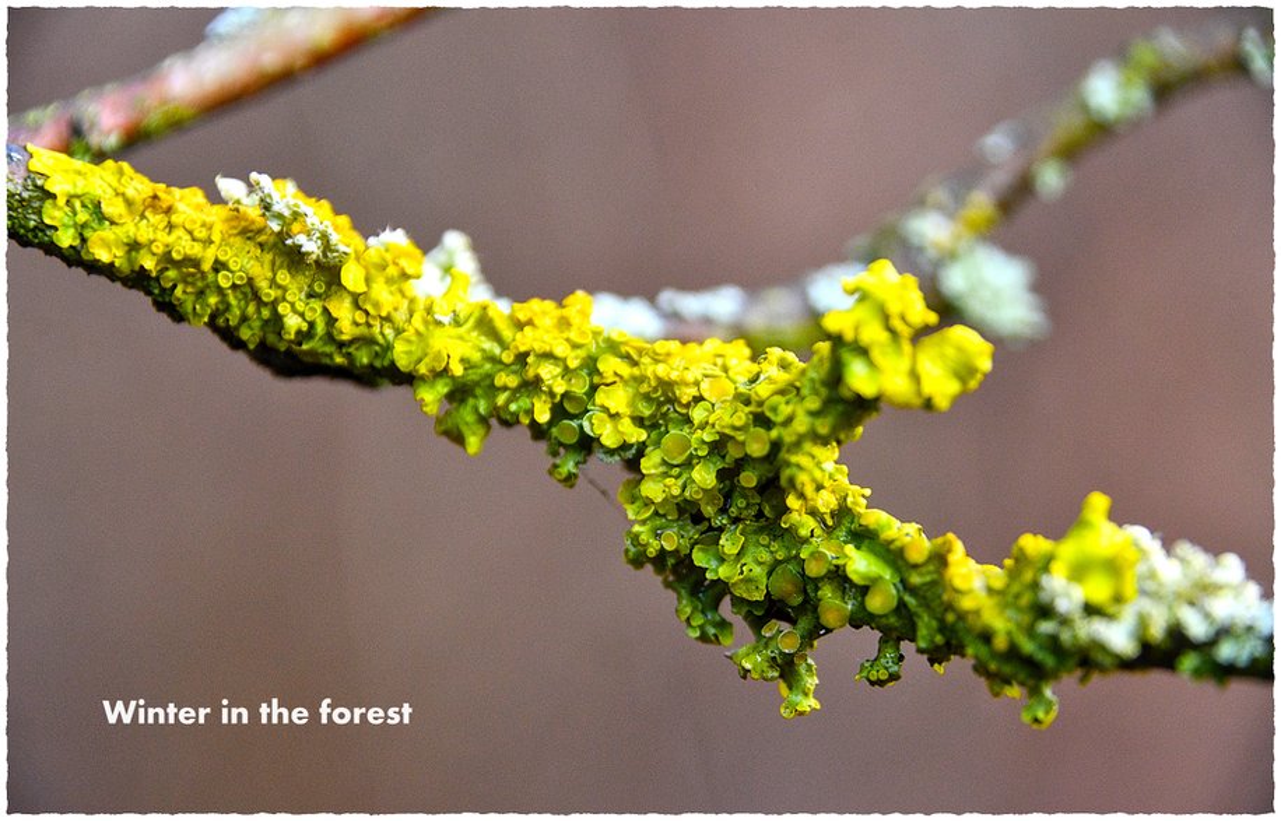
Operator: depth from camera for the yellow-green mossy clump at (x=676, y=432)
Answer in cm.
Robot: 11.1 centimeters
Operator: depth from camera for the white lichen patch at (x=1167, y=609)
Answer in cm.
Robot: 9.4 centimeters
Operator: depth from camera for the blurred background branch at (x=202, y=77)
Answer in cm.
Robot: 14.1 centimeters
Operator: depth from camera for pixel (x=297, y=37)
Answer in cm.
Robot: 14.2 centimeters
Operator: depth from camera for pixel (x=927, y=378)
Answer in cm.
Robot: 9.6 centimeters
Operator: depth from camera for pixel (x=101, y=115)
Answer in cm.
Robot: 13.6 centimeters
